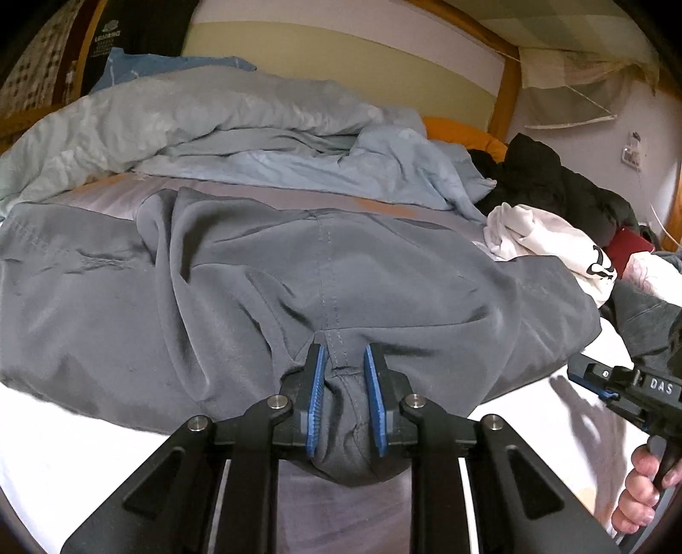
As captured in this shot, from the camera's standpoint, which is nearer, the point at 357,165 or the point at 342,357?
the point at 342,357

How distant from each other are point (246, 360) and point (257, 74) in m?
0.857

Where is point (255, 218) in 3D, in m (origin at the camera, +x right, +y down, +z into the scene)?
(-0.057, -0.045, 0.169)

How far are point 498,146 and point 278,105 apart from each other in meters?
0.881

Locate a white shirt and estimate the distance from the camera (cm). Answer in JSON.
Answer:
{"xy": [550, 238], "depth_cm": 33.0}

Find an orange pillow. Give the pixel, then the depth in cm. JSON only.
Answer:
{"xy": [460, 132], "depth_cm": 84.2}

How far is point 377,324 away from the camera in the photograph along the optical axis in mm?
134

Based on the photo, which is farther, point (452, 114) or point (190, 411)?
point (452, 114)

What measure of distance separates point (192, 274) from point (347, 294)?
92mm

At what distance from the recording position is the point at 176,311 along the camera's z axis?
0.125 metres

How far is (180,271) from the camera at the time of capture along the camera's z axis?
13.3cm

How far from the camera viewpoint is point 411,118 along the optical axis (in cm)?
71.2

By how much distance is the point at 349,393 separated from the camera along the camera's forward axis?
0.101 metres

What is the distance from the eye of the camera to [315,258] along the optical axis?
0.152 metres

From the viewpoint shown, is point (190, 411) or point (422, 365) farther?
point (422, 365)

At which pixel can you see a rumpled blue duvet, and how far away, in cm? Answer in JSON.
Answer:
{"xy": [239, 132], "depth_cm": 49.2}

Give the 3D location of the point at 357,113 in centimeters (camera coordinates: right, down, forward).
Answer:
(5.1, -48.4, 62.7)

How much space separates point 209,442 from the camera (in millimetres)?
57

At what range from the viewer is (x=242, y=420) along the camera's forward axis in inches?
2.60

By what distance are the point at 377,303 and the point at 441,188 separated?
54.2cm

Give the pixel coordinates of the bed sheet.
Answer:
(85, 431)
